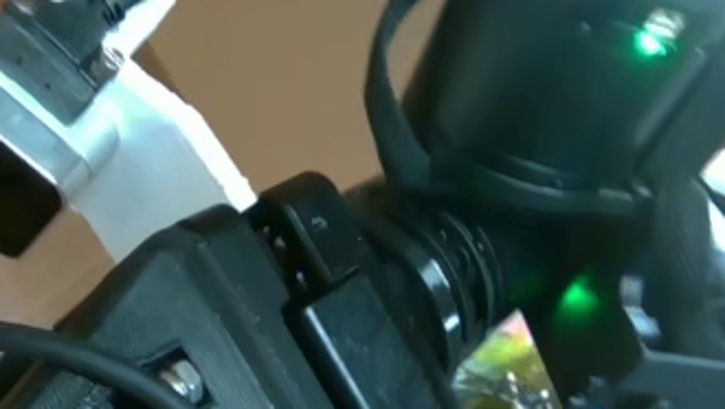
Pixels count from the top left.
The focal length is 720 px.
Prompt: Can you measure the surface at (269, 330) to the surface at (502, 392) (metres)? Reply in plain English.
Response: As the crow flies, the surface at (269, 330) to the surface at (502, 392) is 2.558 metres.

Prompt: Which of the two, the surface at (662, 166) or the surface at (717, 242), is further from the camera? Reply in plain English.
Response: Between the surface at (662, 166) and the surface at (717, 242), the greater distance from the camera belongs to the surface at (717, 242).

Prompt: Give me the depth of the surface at (238, 188). Use metres. Reply in plain English.
Response: Seen from the camera, the surface at (238, 188) lies at a depth of 0.142 metres.

